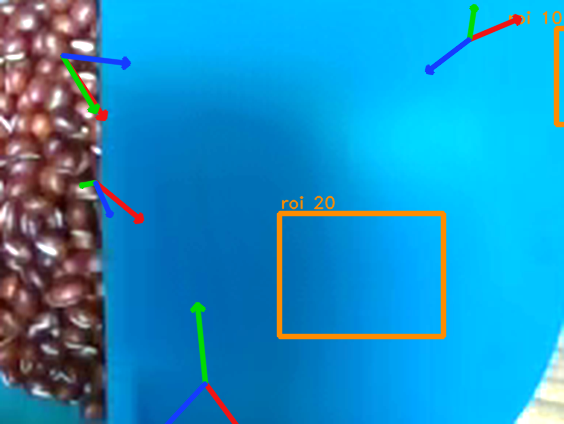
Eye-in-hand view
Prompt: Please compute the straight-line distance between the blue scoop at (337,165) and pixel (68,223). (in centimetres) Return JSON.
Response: {"estimate_cm": 13.0}

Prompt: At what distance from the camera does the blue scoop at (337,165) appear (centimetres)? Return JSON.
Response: {"estimate_cm": 9.1}

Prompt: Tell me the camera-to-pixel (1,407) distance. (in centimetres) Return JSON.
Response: {"estimate_cm": 21.0}

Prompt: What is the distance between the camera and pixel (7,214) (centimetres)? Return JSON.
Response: {"estimate_cm": 21.0}

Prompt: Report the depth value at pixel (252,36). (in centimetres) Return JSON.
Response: {"estimate_cm": 9.0}

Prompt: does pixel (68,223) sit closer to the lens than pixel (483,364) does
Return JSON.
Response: {"estimate": false}

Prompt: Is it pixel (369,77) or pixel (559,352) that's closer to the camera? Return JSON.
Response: {"estimate": "pixel (369,77)"}

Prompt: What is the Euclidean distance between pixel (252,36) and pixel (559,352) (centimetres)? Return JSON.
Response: {"estimate_cm": 20.7}

